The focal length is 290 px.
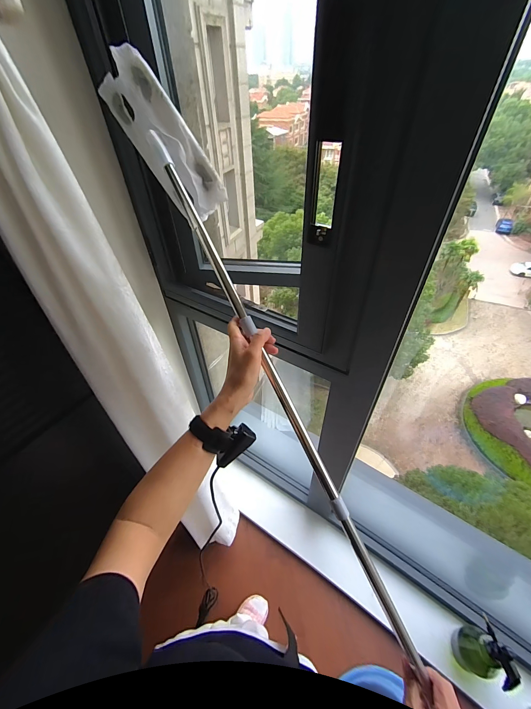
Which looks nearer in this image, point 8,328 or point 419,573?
point 8,328

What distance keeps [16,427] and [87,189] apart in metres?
0.673

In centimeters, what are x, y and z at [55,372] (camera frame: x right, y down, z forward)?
(-61.6, 5.3, 84.7)

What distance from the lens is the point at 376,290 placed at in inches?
20.85

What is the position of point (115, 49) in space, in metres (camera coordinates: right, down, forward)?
(-0.251, -0.510, 0.482)

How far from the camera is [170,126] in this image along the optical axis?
1.707 feet

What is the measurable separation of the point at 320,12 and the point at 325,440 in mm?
912

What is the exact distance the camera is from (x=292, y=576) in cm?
128.2

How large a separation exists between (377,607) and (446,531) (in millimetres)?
453

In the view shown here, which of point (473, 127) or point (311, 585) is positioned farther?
point (311, 585)

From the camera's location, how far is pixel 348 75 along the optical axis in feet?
1.174

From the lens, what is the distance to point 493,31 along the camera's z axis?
29.7 centimetres

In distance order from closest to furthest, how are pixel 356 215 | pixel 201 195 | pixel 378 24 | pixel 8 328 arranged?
pixel 378 24 → pixel 356 215 → pixel 201 195 → pixel 8 328

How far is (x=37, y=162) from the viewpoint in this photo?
34.8cm

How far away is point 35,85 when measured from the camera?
531 millimetres

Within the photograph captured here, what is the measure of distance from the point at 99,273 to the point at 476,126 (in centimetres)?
53.2

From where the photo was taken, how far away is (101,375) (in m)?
0.562

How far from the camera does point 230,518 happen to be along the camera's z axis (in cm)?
127.9

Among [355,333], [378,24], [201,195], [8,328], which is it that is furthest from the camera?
[8,328]

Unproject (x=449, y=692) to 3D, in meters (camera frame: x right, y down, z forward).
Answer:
(0.265, 0.488, 0.419)

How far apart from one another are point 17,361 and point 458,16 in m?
1.043

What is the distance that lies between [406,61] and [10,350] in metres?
0.973

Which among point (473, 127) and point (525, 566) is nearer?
point (473, 127)
